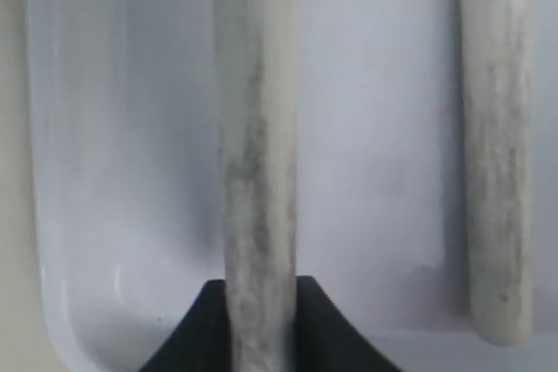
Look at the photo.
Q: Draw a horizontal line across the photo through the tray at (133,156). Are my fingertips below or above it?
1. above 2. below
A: 2. below
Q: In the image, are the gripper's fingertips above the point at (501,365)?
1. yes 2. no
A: 1. yes
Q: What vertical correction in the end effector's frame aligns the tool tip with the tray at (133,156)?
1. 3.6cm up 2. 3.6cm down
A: 1. 3.6cm up
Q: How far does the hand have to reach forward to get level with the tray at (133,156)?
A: 1.6cm
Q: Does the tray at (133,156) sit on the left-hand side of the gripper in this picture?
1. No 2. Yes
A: 2. Yes
